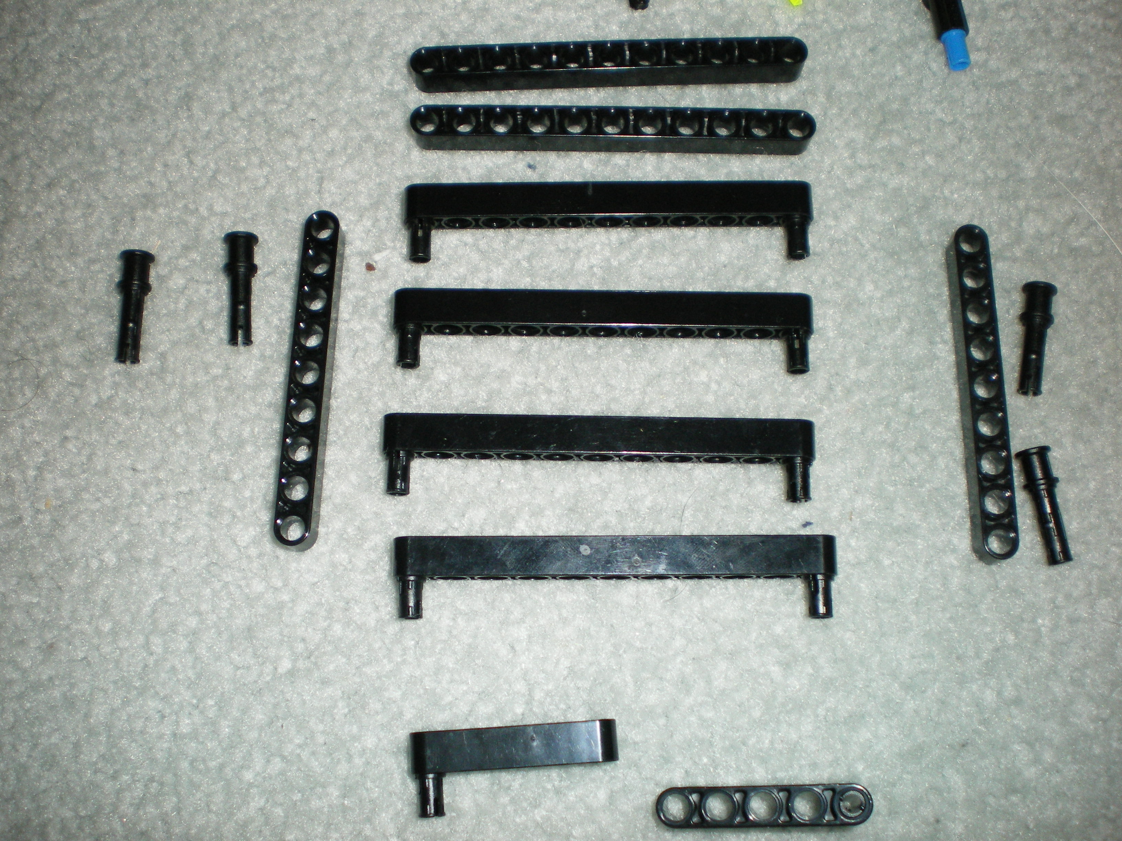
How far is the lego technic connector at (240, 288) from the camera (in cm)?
24.3
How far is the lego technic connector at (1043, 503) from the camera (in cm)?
23.2
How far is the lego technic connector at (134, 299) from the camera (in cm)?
24.6
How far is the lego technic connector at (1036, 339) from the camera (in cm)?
24.2
